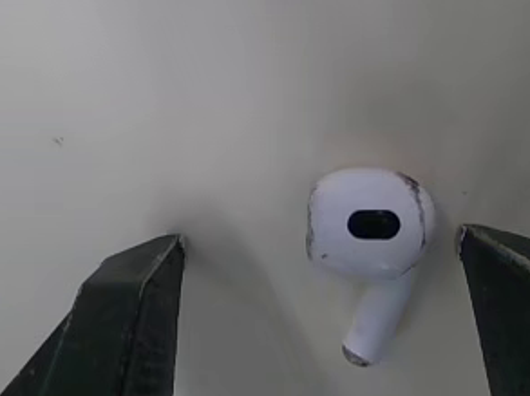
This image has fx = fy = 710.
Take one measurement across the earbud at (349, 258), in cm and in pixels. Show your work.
True size ≈ 1.7 cm
Edge pixels: (308, 244), (412, 281)
Size in the image = √((412 − 308)² + (281 − 244)²) = 110 px
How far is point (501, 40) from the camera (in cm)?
9.2
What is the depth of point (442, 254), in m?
0.104
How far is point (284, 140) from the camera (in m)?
0.098
